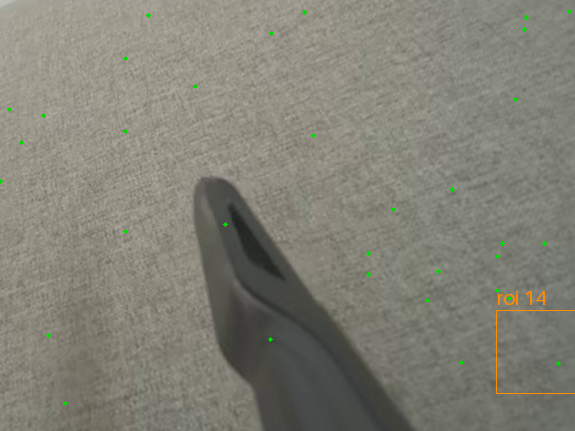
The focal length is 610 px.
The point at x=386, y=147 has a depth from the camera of 6.3 in.
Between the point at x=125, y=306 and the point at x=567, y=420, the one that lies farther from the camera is the point at x=125, y=306.
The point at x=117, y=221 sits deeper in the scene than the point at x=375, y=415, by 3.4 in.
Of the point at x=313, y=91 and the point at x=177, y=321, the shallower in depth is the point at x=177, y=321.
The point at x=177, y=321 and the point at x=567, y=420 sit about 2.8 in from each other.
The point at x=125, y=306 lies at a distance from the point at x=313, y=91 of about 3.1 in.
